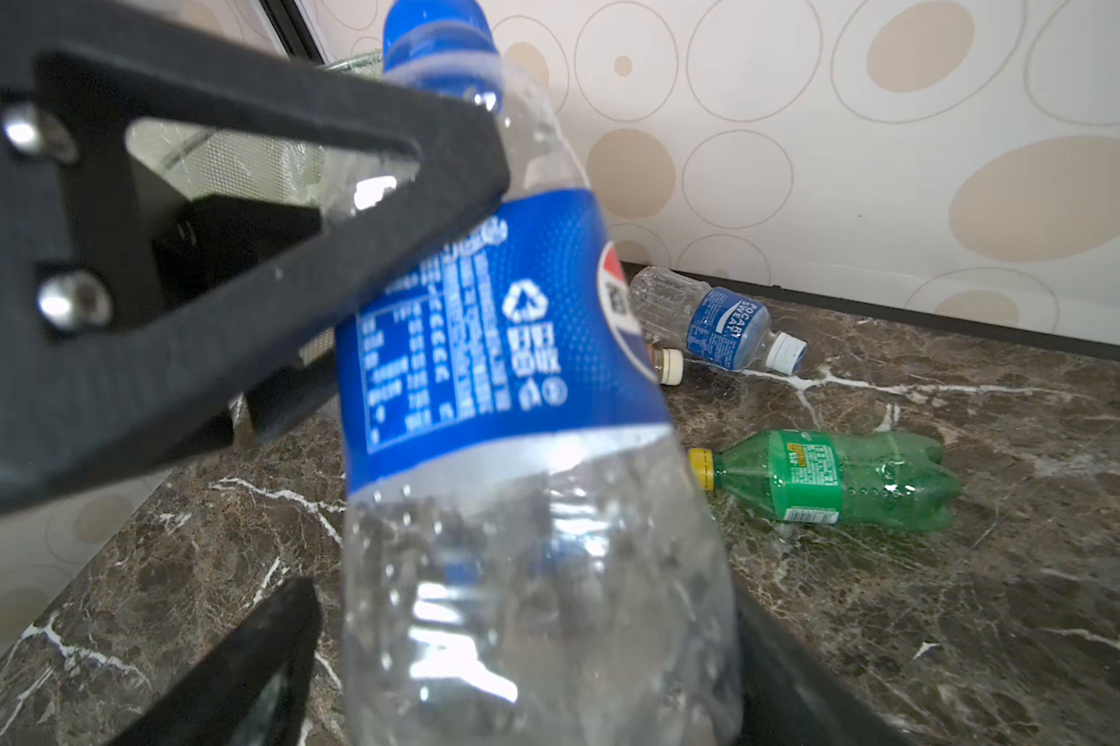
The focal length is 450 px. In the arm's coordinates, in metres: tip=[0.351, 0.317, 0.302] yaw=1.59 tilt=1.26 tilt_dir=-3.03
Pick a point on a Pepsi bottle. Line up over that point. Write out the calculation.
Pepsi bottle: at (490, 330)
Spot straight below the gripper: (621, 741)
Offset right in the image ~ 0.012 m (as if seen from straight overhead; perspective puts the point's pixel left of the landing spot)
Offset up in the image ~ 0.024 m
Image right, in the arm's axes = (cos(yaw), sin(yaw)) = (cos(1.59), sin(1.59)) = (-0.019, 1.000)
Image up, in the arm's axes = (-sin(yaw), cos(yaw)) = (-1.000, -0.019)
Move = offset right * image right + offset up * image up = 0.012 * (-0.019, 1.000) + 0.024 * (-1.000, -0.019) = (-0.024, 0.012) m
Target = tip + move = (0.351, 0.317) + (-0.024, 0.012) = (0.327, 0.329) m
Distance to move = sqrt((-0.024)**2 + 0.012**2) = 0.027 m
Lined up before moving (within 0.02 m)? 0.027 >= 0.02, so no
